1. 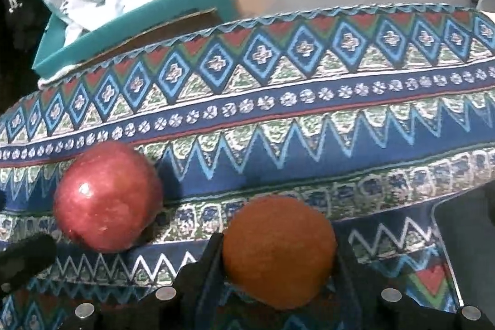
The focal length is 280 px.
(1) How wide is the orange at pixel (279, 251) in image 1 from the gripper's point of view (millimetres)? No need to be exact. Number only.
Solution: 42
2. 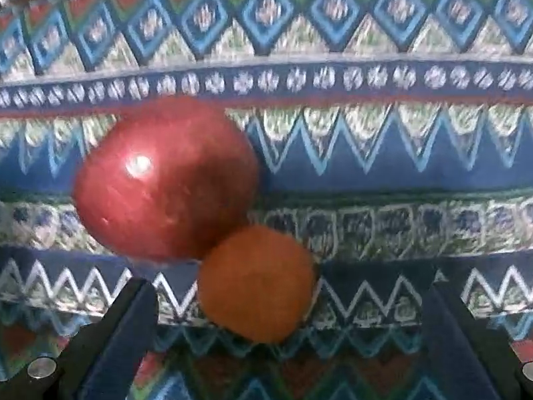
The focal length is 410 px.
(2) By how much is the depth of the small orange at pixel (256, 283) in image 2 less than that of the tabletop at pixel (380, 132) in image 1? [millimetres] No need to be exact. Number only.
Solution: 45
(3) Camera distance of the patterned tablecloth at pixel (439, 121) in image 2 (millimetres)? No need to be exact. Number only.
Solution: 196
